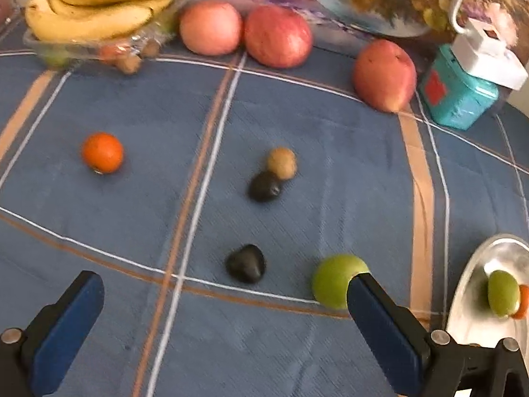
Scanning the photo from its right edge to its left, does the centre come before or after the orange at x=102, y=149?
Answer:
Before.
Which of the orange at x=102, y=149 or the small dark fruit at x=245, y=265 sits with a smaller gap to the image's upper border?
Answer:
The orange.
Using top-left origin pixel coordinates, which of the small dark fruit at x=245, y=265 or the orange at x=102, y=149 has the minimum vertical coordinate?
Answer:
The orange.
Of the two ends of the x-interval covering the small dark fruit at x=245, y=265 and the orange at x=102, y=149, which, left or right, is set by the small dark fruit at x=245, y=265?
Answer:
Right.
